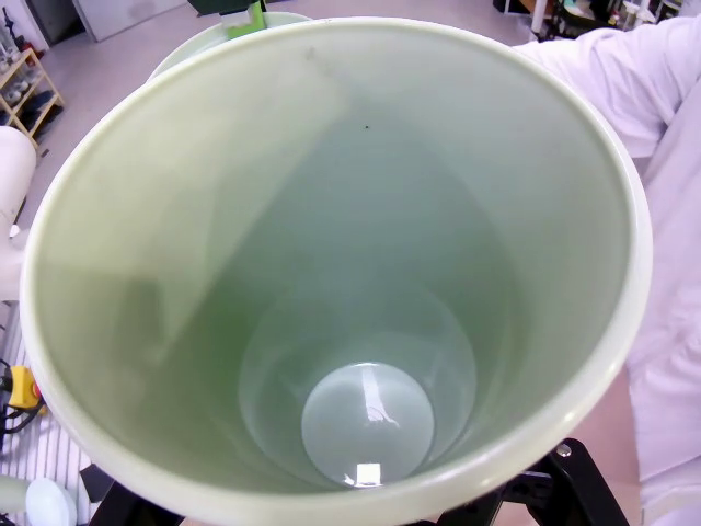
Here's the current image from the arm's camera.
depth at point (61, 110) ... 2.29 meters.
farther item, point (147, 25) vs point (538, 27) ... Point (147, 25).
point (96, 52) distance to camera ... 2.70 meters.
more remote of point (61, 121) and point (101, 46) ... Point (101, 46).
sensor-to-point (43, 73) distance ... 2.03 meters.
